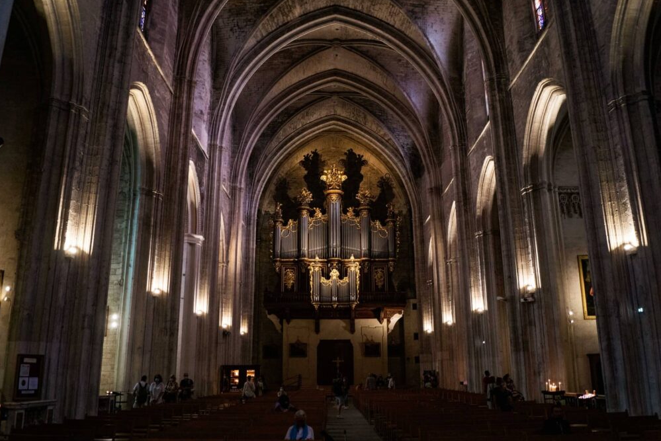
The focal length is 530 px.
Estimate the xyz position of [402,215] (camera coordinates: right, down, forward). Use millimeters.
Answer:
(5146, -378, 37880)

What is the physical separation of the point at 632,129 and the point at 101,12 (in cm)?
1189

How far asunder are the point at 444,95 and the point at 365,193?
45.0ft

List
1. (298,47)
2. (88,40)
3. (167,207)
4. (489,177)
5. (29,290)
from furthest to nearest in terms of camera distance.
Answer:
(298,47)
(489,177)
(167,207)
(88,40)
(29,290)

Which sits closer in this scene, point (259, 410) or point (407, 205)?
point (259, 410)

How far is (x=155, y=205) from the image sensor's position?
1650 centimetres

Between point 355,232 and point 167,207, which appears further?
point 355,232

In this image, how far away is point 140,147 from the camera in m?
16.5

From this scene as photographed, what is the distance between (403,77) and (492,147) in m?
12.3

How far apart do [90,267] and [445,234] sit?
1982 cm

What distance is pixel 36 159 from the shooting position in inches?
466

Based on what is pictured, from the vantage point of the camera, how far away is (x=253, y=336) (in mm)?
35063

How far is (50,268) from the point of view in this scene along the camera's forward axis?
1004 cm

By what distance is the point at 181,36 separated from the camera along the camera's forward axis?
18.7m

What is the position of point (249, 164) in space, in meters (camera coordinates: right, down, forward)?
(-5.23, -3.65, 34.48)

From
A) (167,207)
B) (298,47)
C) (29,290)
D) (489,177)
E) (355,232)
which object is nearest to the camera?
(29,290)

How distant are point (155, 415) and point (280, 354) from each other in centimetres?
2640

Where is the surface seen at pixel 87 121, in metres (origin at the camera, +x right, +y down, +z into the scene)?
(-5.15, -2.09, 11.31)

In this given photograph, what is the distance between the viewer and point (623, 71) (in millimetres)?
11368

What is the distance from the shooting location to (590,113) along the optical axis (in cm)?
1175

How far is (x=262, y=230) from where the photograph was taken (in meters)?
37.7

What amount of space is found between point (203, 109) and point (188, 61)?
424cm

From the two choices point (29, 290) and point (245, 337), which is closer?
point (29, 290)
